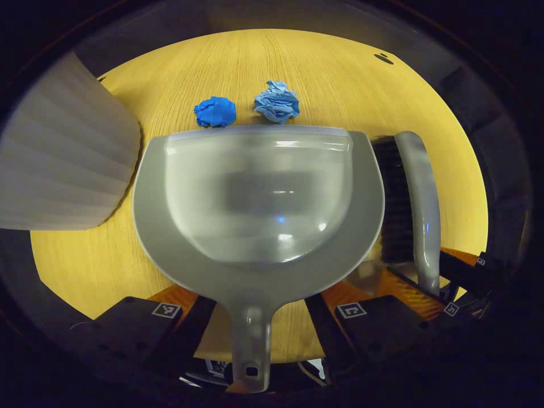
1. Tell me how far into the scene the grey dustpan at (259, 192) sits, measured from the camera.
By my estimate, the grey dustpan at (259, 192) is 13.4cm from the camera.
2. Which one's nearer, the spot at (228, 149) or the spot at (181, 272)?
Between the spot at (228, 149) and the spot at (181, 272), the one more in the foreground is the spot at (181, 272).
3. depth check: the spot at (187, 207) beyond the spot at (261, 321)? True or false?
True
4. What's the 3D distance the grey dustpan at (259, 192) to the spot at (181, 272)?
Measured in 3D, the distance from the grey dustpan at (259, 192) to the spot at (181, 272) is 8.5cm.
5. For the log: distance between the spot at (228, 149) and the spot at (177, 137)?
In the real scene, the spot at (228, 149) and the spot at (177, 137) are separated by 4.7cm, point to point.
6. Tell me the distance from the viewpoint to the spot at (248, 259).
The photo places the spot at (248, 259) at a depth of 12.8cm.
